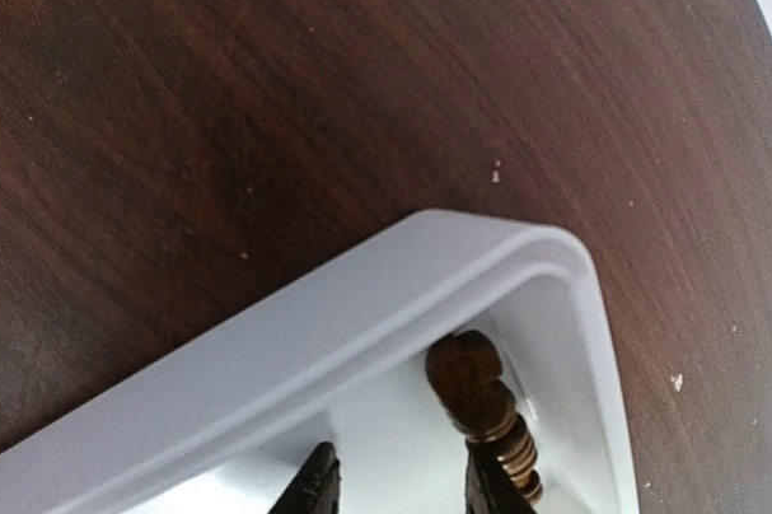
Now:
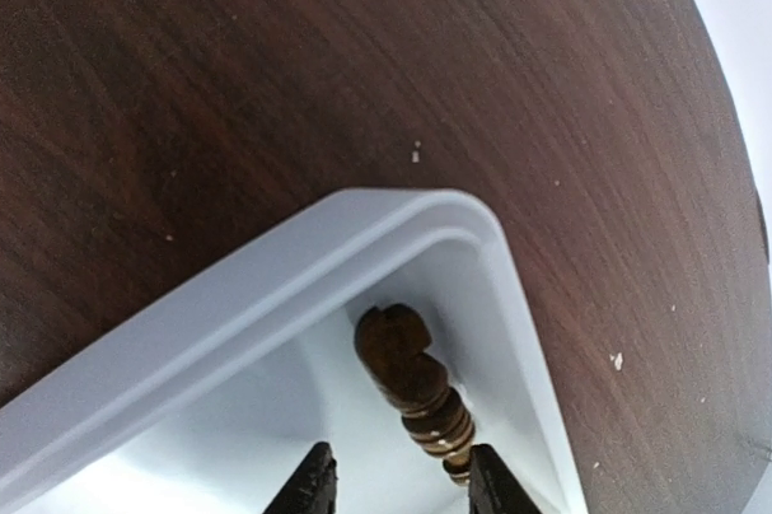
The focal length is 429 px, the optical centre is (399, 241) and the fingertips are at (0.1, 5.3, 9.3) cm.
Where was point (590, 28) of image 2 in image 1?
[664, 42]
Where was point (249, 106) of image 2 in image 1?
[328, 122]
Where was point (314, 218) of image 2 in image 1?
[400, 240]
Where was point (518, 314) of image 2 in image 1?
[600, 345]
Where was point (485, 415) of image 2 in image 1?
[547, 436]
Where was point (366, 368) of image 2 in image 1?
[435, 392]
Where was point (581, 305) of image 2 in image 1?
[647, 327]
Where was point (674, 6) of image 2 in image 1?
[741, 15]
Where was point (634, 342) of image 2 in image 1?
[694, 364]
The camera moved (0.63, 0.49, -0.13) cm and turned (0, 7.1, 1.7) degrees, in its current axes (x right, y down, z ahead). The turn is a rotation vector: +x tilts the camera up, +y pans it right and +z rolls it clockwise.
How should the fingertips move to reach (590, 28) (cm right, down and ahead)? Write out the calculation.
Same point in image 1: (664, 42)
Lens distortion: too large to triangulate
Depth ~ 13.0 cm
Right of the camera ~ 6.8 cm
Down from the camera ~ -7.6 cm
Offset = (right, down, depth) - fingertips = (6.8, -7.6, 13.0) - (0.1, 5.3, 9.3) = (6.7, -12.9, 3.7) cm
Is that point where the fingertips would close? no
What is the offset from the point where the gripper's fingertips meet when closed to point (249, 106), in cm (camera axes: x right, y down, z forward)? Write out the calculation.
Same point in image 1: (328, 122)
Lens distortion: too large to triangulate
Depth ~ 8.7 cm
Right of the camera ~ -3.3 cm
Down from the camera ~ -3.0 cm
Offset = (right, down, depth) - fingertips = (-3.3, -3.0, 8.7) - (0.1, 5.3, 9.3) = (-3.4, -8.3, -0.6) cm
Is that point where the fingertips would close? no
